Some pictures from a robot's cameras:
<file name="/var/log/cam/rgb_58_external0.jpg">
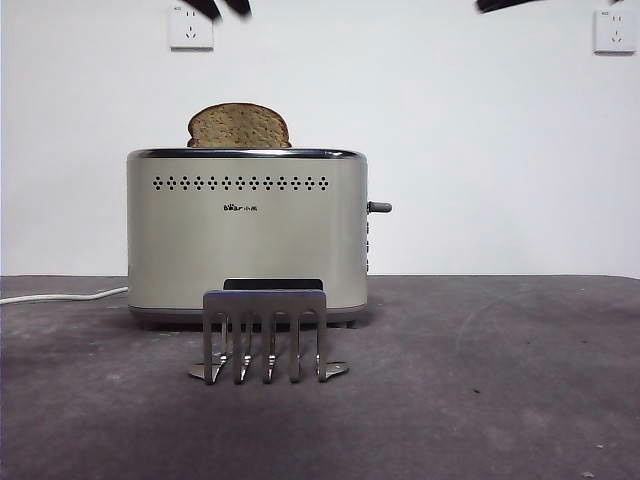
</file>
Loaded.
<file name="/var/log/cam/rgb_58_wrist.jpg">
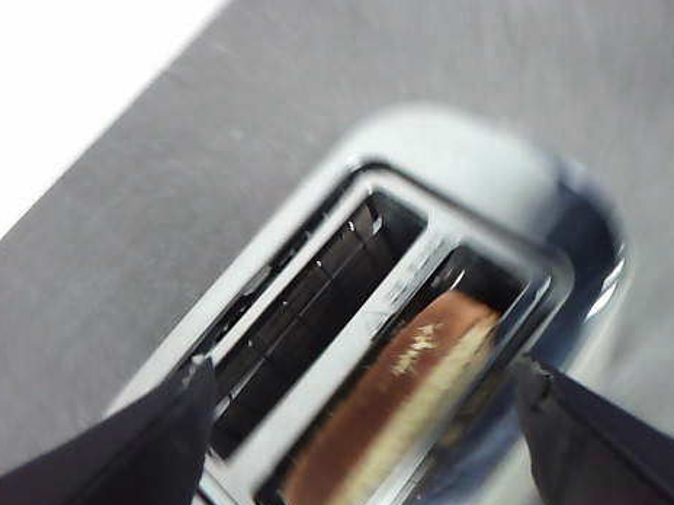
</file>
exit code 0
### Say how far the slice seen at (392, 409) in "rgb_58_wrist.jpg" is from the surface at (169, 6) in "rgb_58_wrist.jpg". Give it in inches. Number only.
20.6

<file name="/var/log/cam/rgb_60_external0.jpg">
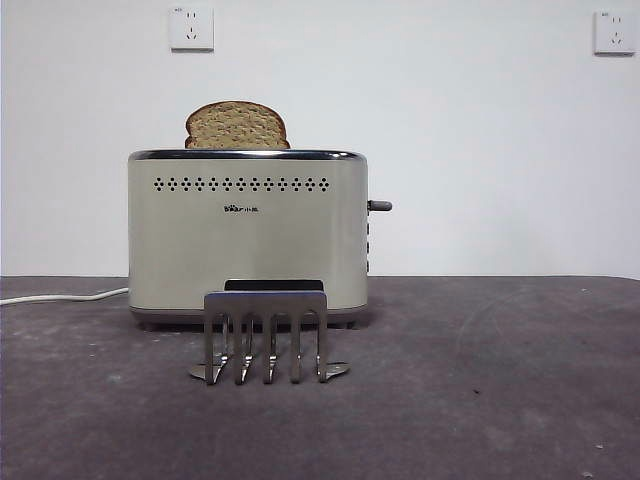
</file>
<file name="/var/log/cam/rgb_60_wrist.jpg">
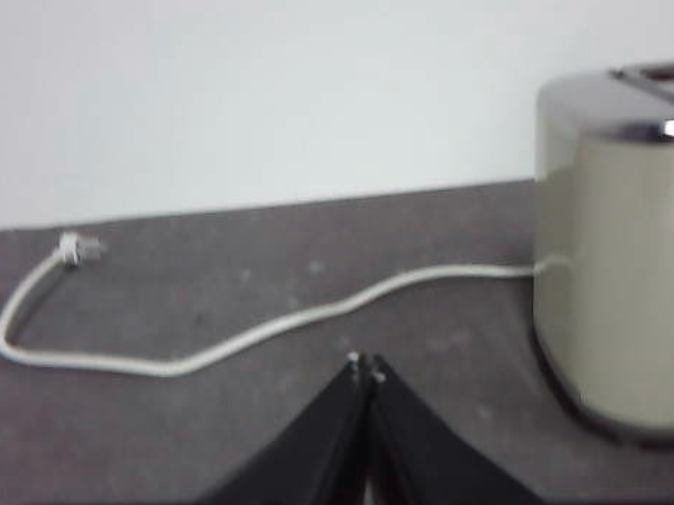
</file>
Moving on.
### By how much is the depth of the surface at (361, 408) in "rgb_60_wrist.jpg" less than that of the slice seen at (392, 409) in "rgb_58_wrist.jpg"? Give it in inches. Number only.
5.0

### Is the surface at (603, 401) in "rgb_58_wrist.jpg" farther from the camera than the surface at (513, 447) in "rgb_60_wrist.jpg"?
No.

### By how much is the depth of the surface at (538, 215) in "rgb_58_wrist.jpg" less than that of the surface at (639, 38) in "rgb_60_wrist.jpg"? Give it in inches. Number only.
17.2

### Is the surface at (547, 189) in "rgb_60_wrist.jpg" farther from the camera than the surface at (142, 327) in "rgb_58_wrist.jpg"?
No.

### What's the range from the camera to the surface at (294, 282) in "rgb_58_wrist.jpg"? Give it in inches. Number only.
12.3

